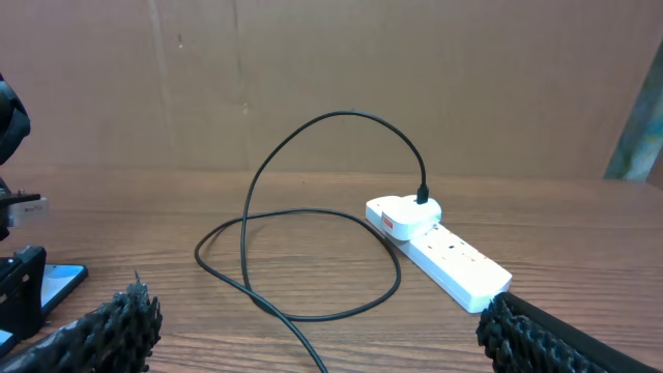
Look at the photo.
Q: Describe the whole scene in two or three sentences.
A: A white power strip lies on a brown wooden surface, with a white plug on one end of it. A black cable rises from the plug, arches over and loops across the surface. Dark ridged gripper fingers show at the bottom corners, and part of some black equipment is visible at the left edge.
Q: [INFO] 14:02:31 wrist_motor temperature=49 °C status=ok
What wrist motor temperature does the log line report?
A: 49 °C
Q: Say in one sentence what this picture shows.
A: A robot gripper's view of a wooden tabletop with a white power strip, a white plug and a looping black cable.
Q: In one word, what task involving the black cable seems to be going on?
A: Plugging
Q: Between pixel x=27, y=354 and the strip at x=445, y=249, which is nearer the lens? Answer in a sentence.
A: Of the two, the strip at x=445, y=249 and pixel x=27, y=354, the one nearest the camera is pixel x=27, y=354.
